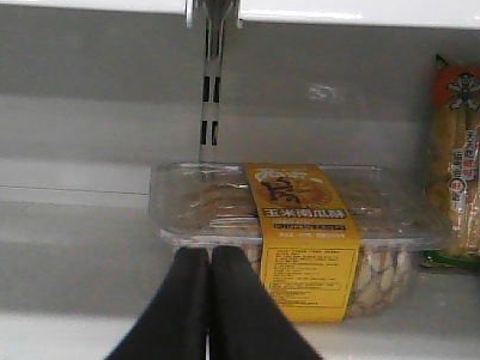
The breadth of the yellow label located at (299, 235) is about 7.2 cm.
The scene depth at the yellow label located at (299, 235) is 43.6 cm.
